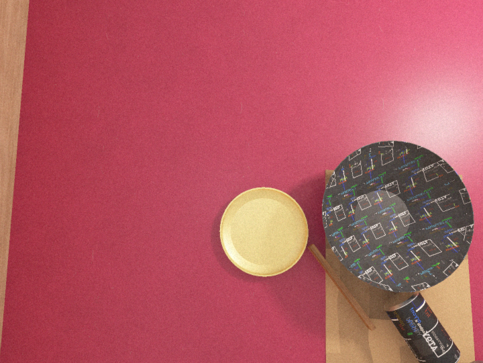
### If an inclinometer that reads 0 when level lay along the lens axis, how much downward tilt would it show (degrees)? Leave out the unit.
80

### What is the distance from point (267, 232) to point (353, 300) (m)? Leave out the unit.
0.190

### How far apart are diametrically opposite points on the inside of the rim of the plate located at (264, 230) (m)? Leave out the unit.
0.157

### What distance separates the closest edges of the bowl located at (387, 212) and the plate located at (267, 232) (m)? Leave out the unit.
0.055

